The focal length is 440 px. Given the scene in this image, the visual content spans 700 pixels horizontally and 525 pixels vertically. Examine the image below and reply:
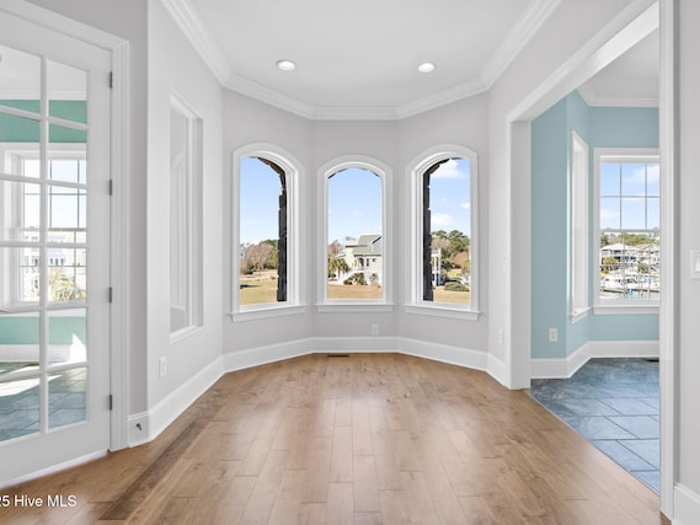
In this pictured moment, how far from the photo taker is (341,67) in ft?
14.1

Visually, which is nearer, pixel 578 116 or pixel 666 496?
pixel 666 496

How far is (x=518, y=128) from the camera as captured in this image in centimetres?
385

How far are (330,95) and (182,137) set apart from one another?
6.12ft

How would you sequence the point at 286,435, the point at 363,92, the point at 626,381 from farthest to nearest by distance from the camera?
the point at 363,92
the point at 626,381
the point at 286,435

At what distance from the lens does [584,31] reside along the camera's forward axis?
8.62ft

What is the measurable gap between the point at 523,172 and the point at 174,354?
3219mm

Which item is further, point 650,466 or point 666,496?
point 650,466

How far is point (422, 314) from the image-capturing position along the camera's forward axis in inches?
201

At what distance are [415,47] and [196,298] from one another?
2.90m

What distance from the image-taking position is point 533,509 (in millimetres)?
2008

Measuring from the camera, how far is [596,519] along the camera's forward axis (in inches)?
76.1

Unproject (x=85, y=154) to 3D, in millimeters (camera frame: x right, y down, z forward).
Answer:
(-1499, -614, 2551)

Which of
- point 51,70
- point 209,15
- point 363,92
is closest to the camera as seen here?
point 51,70

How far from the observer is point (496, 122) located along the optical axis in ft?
13.9

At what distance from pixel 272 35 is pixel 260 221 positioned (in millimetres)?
2007

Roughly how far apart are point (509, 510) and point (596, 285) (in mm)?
3717

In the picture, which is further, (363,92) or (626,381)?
(363,92)

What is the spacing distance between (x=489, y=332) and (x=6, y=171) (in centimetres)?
398

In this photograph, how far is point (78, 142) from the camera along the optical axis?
8.28 ft

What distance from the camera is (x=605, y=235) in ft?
16.8

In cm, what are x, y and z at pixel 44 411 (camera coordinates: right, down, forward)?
(-161, 78, 237)

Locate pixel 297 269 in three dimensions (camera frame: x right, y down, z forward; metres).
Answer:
(-0.62, 0.09, 5.22)
